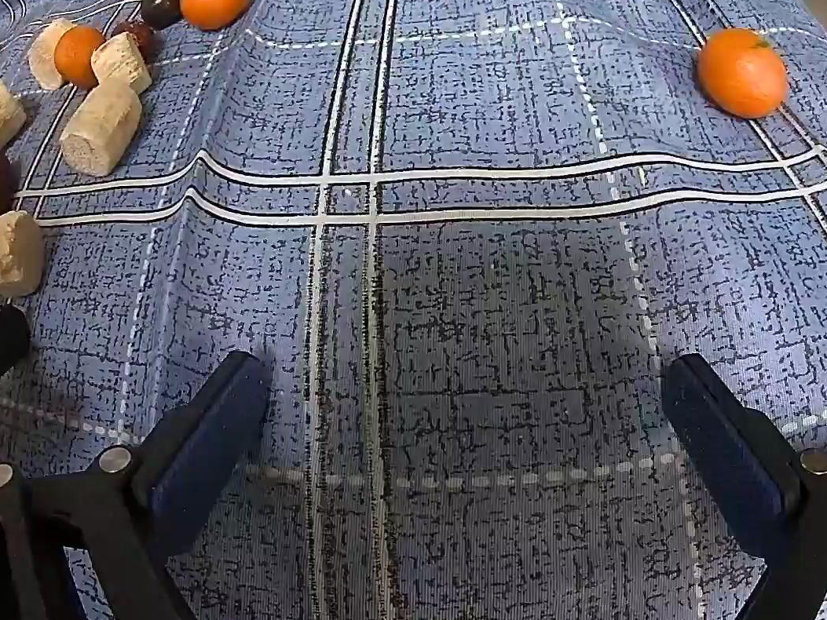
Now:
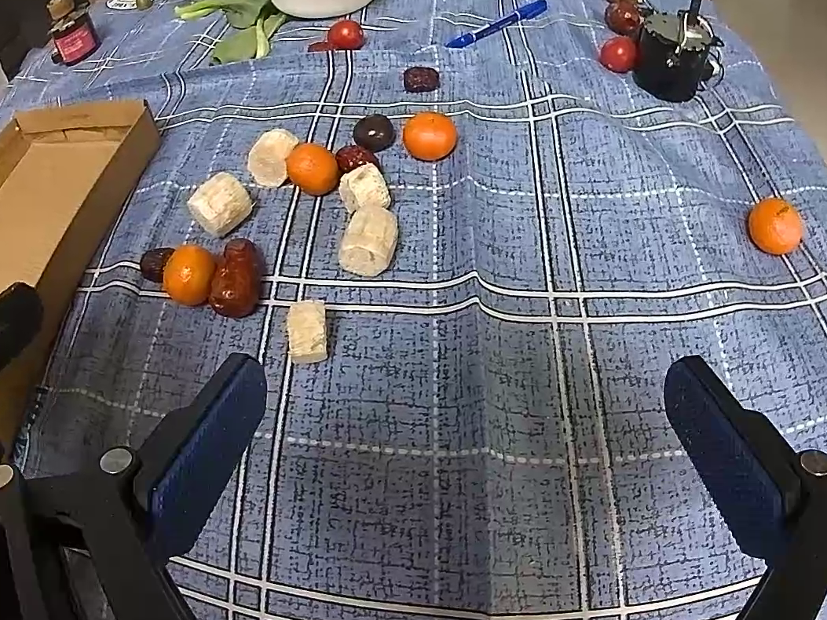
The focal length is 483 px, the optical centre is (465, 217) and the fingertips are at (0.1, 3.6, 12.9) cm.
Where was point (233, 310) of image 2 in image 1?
out of view
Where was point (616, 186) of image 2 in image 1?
[468, 22]
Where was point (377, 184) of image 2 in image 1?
[122, 54]
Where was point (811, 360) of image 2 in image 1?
[810, 295]
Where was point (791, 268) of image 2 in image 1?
[765, 140]
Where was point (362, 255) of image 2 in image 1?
[79, 145]
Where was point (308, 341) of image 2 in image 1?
out of view
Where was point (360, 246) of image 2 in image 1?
[75, 132]
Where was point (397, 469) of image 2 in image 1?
[79, 453]
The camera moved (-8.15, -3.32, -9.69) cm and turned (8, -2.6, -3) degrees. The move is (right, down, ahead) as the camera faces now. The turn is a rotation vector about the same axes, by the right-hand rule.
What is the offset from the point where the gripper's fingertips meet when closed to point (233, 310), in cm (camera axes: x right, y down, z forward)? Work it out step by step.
Same point in image 1: out of view, so can't triangulate
Depth ≈ 22.1 cm
Right of the camera ≈ -11.7 cm
Down from the camera ≈ 4.7 cm
From the fingertips = (right, down, depth) - fingertips = (-11.7, 4.7, 22.1) - (0.1, 3.6, 12.9) = (-11.8, 1.1, 9.2) cm
Would the fingertips close on that exact spot? no
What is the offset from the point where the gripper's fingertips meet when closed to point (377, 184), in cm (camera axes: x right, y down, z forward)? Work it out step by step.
Same point in image 1: (122, 54)
Lens distortion: too large to triangulate
Depth ≈ 26.1 cm
Right of the camera = (x - centre x) * depth / focal length = (377 - 465) * 26.1 / 483 = -4.8 cm
Down from the camera = (y - centre y) * depth / focal length = (184 - 217) * 26.1 / 483 = -1.8 cm
From the fingertips = (right, down, depth) - fingertips = (-4.8, -1.8, 26.1) - (0.1, 3.6, 12.9) = (-4.9, -5.4, 13.2) cm
Would the fingertips close on that exact spot? no
